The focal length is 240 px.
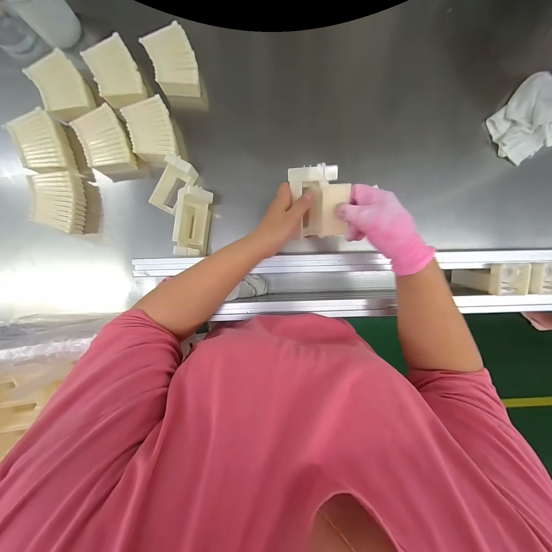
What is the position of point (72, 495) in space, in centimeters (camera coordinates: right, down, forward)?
(-11.2, 12.1, 13.0)

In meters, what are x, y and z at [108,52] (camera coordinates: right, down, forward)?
(-0.314, -0.420, 0.443)

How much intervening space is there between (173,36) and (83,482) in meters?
0.649

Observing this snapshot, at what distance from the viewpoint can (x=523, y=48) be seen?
67.3 centimetres

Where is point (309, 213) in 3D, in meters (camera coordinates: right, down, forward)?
(0.054, -0.101, 0.383)

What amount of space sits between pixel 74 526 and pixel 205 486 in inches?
2.51

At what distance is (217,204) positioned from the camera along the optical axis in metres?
0.544

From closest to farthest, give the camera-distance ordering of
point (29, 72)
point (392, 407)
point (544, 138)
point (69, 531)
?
point (69, 531), point (392, 407), point (29, 72), point (544, 138)

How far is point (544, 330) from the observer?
1.362m

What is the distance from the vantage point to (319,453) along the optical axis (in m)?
0.178

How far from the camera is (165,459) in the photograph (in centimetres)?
15.0

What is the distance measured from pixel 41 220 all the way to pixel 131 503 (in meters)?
0.542

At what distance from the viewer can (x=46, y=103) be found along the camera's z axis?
0.451 metres

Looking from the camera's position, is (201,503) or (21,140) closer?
(201,503)

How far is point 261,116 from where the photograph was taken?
19.45 inches

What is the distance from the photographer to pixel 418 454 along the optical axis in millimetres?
182

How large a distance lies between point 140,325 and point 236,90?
466mm

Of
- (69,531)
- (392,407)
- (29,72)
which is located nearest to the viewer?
(69,531)

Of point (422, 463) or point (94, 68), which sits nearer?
point (422, 463)

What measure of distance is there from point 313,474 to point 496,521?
4.67 inches

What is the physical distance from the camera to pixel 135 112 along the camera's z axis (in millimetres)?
447

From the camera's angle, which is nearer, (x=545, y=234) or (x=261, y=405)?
(x=261, y=405)

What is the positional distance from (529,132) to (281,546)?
0.801 meters
